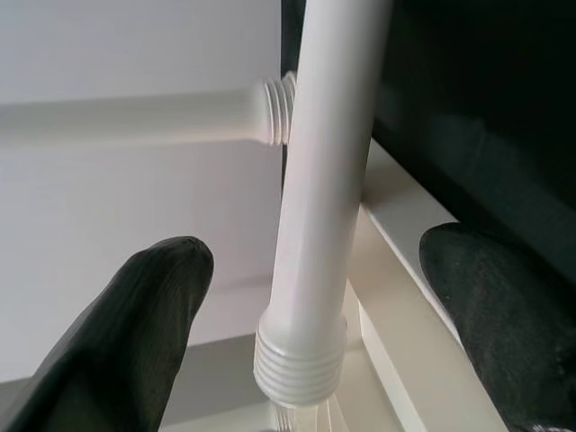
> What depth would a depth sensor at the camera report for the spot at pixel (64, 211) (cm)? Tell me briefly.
Looks like 53.4 cm.
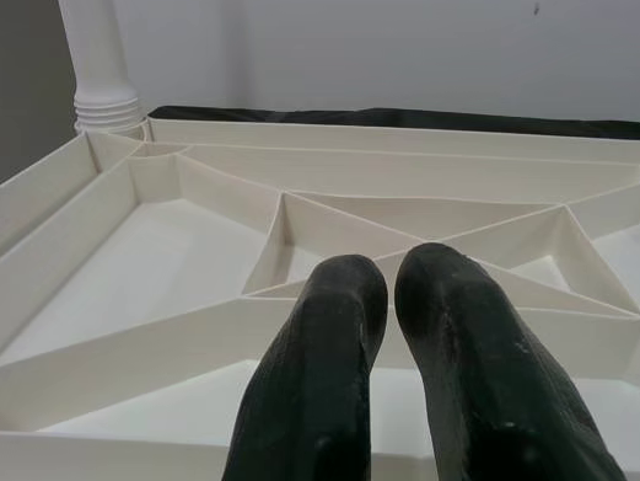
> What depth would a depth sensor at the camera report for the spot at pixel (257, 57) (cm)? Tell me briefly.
Looks like 62.5 cm.
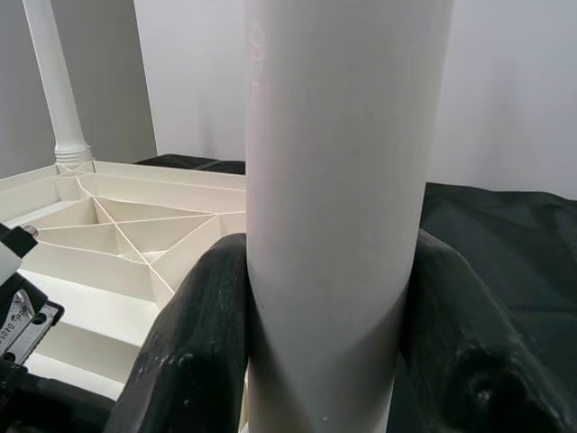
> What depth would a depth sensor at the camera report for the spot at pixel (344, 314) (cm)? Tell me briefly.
Looks like 6.5 cm.
